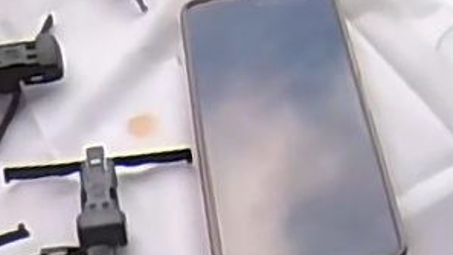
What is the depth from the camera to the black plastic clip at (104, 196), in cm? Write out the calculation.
Opposite edges: (4, 178), (192, 158)
Real span across the line of sight ≈ 8.3 cm
Span in pixels = √((192 − 4)² + (178 − 158)²) = 189 px
Focal length ≈ 950 px
Depth = focal length × real span ÷ span in pixels = 950 × 8.3 ÷ 189 = 41.7 cm
